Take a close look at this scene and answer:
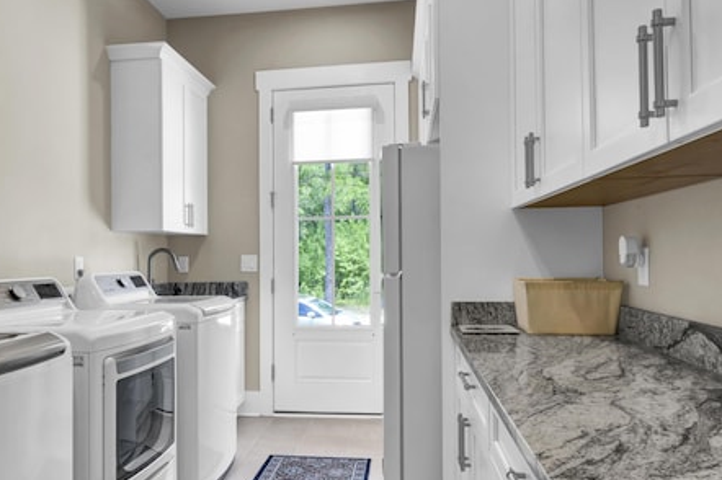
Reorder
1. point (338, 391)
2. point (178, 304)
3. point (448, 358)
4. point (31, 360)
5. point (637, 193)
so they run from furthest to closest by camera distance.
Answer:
point (338, 391)
point (178, 304)
point (448, 358)
point (637, 193)
point (31, 360)

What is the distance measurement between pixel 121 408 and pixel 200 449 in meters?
0.73

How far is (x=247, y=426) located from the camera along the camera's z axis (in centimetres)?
375

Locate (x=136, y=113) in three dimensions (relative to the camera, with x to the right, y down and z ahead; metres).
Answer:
(-1.30, -0.73, 3.24)

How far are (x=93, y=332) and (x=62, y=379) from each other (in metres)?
0.29

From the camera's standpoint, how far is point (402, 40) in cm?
401

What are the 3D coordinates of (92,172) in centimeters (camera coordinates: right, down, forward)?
(-147, -37, 304)

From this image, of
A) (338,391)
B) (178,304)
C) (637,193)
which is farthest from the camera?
(338,391)

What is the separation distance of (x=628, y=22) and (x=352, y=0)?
10.4 ft

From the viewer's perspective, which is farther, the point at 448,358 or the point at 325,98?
the point at 325,98

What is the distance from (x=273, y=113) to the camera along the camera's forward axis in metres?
4.08

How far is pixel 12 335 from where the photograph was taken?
5.07 ft

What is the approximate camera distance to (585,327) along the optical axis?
6.56 ft

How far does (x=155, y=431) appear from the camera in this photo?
2.19m

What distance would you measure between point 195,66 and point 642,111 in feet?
12.2

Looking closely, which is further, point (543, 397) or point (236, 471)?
point (236, 471)

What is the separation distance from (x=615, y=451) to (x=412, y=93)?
3394 mm

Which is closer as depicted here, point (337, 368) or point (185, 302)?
point (185, 302)

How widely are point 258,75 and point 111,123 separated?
1.20 metres

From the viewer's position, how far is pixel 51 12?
8.82 feet

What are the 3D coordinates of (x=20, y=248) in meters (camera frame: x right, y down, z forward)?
(-1.49, 0.04, 2.38)

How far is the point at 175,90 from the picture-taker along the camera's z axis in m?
3.44

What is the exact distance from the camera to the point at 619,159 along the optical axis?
115 cm
